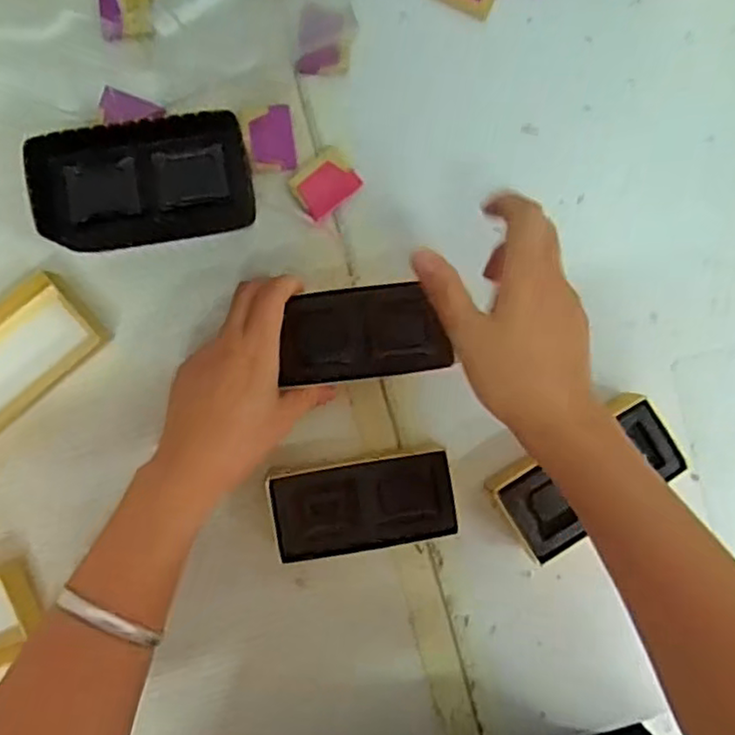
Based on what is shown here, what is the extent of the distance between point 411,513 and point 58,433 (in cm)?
23.8

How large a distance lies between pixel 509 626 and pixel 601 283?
0.791 feet

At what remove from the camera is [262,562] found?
1.447ft

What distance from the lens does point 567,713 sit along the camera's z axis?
45.7cm

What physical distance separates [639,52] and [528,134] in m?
0.091

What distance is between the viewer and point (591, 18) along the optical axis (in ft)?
1.458

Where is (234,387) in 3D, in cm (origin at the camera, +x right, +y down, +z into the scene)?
(-7.2, 1.1, 35.7)

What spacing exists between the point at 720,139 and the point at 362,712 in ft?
1.488

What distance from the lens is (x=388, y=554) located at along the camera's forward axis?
1.469 ft

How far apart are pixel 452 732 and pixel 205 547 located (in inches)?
8.34

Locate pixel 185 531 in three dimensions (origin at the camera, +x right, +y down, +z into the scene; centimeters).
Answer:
(-9.3, 8.4, 33.5)

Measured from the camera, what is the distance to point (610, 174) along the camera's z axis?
452 mm

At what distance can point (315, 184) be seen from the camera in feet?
1.399

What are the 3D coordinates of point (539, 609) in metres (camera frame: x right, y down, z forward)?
(0.116, 0.165, 0.460)

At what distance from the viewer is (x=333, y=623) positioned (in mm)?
452

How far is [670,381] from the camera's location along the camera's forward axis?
463mm

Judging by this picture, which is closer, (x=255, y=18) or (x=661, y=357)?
(x=255, y=18)

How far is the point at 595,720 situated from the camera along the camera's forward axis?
1.484ft

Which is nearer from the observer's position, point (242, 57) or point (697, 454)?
point (242, 57)

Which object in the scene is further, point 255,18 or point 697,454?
point 697,454

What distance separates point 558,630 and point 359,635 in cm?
13.5
